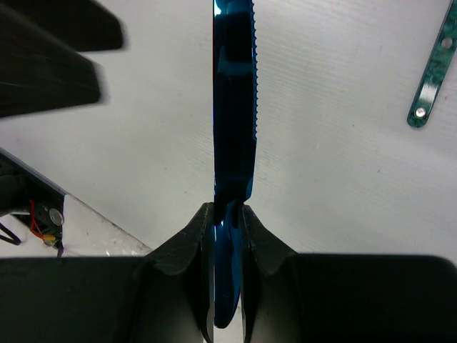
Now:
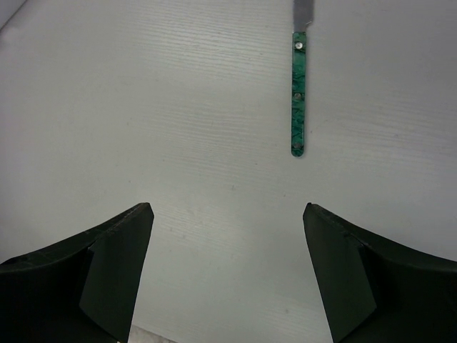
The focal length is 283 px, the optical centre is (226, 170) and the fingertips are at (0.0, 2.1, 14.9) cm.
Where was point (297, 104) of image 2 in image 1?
[441, 57]
